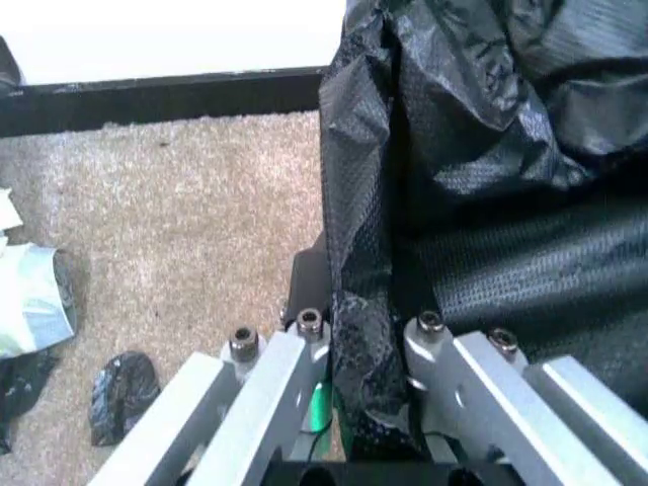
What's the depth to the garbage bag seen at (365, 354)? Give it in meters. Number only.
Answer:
0.090
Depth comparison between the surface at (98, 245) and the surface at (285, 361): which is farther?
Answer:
surface at (98, 245)
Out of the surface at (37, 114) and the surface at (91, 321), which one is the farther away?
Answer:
surface at (37, 114)
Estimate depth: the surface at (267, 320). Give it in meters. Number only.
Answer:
0.343
